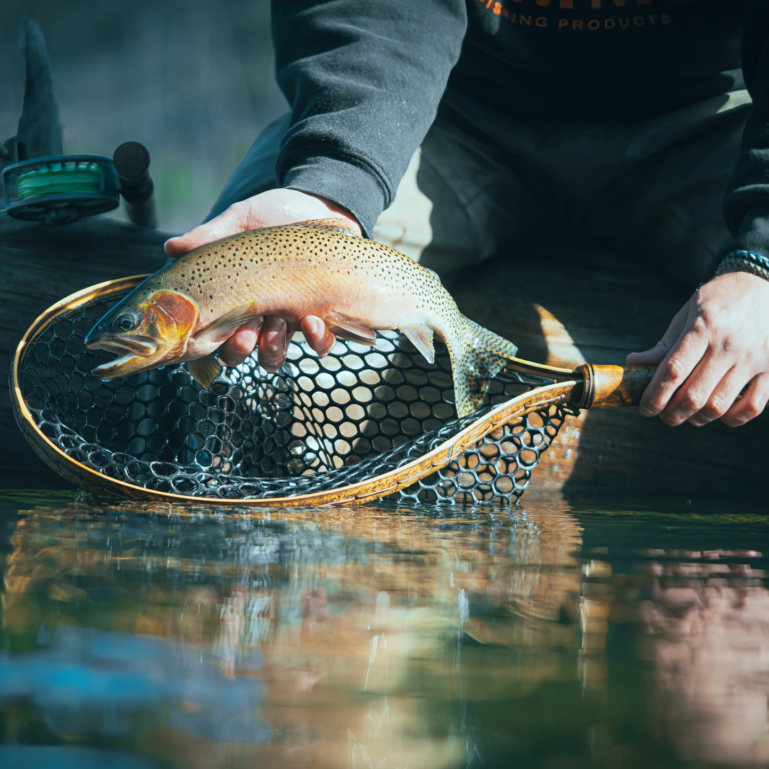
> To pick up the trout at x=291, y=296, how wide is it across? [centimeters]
7.4 cm
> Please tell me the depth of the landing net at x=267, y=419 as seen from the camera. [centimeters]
101.5 cm
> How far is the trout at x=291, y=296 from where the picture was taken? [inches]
31.8 in
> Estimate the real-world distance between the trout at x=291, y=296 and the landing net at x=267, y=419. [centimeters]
23.0 cm
